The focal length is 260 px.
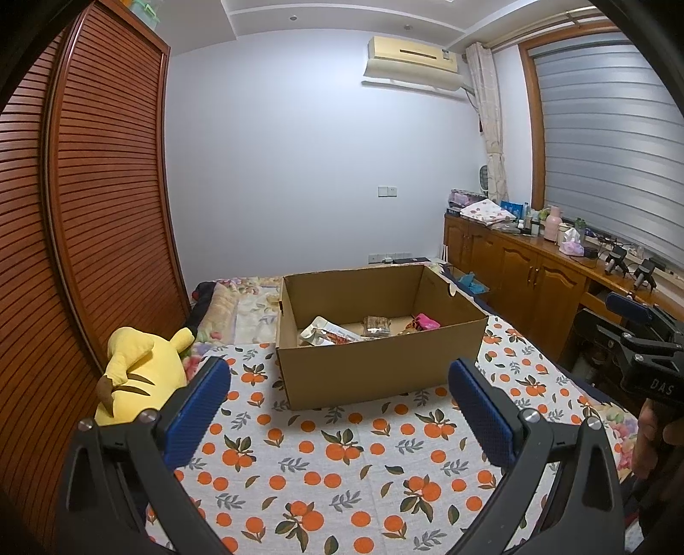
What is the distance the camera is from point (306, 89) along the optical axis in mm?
1692

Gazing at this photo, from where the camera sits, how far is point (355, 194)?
6.961 ft

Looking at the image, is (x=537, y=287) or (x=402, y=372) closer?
(x=402, y=372)

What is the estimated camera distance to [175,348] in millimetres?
655

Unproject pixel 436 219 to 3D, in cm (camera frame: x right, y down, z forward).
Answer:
(91.0, -60.8, 232.0)

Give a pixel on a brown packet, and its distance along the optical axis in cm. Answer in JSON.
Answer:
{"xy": [376, 326], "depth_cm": 49.3}

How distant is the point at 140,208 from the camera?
80.0cm

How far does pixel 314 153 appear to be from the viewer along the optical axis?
1928 mm

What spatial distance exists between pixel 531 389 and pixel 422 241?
7.167 feet

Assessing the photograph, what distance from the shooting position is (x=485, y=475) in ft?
0.73

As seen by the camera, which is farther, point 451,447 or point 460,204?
point 460,204

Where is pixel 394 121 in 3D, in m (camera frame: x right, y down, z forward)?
(0.468, -1.391, 1.904)

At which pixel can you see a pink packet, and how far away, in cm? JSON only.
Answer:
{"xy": [427, 320], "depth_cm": 48.5}

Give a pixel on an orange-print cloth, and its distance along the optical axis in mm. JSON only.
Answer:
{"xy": [342, 465], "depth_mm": 267}

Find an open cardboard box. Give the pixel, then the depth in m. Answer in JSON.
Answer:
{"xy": [380, 366], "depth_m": 0.337}

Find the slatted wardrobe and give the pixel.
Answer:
(86, 213)

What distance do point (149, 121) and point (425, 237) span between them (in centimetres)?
232.4

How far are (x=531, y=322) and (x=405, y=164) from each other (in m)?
1.61

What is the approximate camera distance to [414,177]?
213.1cm

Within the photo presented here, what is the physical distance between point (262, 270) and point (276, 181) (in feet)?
2.54

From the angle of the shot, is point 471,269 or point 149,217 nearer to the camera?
point 149,217

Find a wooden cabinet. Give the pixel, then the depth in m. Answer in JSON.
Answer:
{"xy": [529, 273], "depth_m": 1.340}

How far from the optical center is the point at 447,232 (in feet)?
7.55
